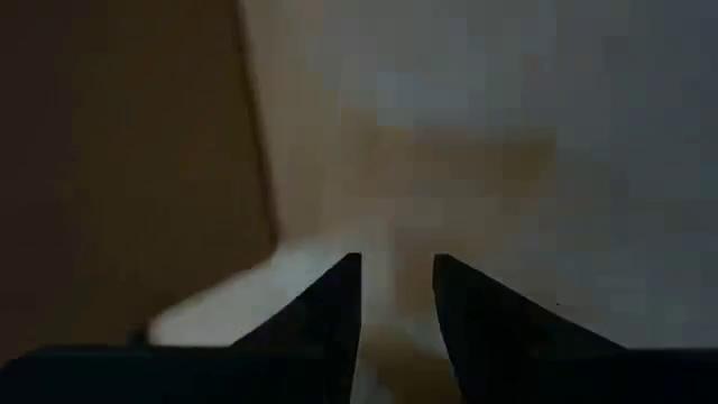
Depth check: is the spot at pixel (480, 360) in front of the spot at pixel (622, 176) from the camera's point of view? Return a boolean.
True
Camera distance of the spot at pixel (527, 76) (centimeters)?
About 13.2 centimeters.
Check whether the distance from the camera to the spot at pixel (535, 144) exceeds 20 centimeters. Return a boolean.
False
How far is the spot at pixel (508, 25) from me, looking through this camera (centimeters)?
About 13.2 centimeters.
